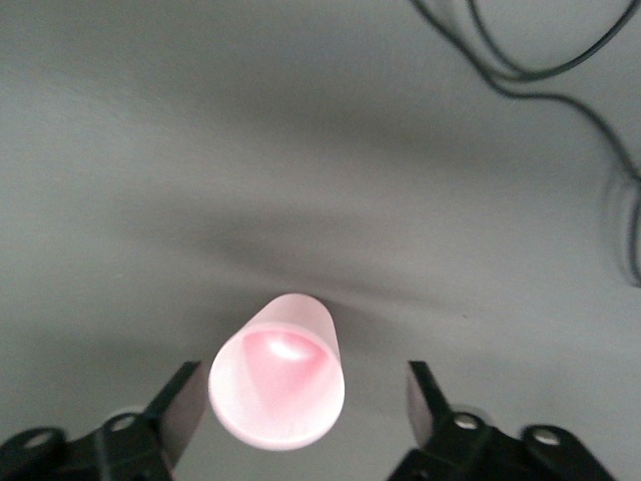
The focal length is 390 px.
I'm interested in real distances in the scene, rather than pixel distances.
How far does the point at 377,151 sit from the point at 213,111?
0.11 metres

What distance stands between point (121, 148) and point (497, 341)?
29.9cm

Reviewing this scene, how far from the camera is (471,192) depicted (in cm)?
26.0

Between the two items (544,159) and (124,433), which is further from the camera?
(544,159)

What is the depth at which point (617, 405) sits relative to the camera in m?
0.28

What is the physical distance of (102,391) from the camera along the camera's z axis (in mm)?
302

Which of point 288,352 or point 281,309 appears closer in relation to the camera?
point 281,309

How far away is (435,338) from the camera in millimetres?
279

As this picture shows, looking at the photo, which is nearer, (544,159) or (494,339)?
(544,159)

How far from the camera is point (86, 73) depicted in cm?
26.2

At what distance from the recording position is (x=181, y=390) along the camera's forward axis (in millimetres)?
131

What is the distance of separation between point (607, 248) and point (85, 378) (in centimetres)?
39.5

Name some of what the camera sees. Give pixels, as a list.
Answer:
- cup (277, 373)

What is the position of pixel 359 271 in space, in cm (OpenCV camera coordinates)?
(2.5, 2.0, 27.4)

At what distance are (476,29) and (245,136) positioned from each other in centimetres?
16.4

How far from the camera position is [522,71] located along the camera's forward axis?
24.6 centimetres

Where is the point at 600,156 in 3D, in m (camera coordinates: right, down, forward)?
(0.182, -0.056, 0.252)

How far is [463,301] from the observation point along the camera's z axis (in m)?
0.27
